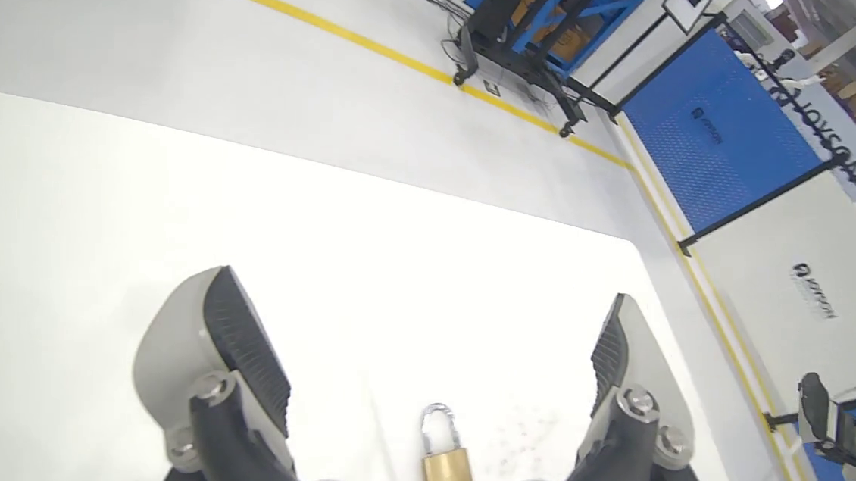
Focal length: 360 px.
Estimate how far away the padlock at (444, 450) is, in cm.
30.5
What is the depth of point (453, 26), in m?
2.37
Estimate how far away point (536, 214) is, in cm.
193.7
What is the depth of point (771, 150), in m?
2.45
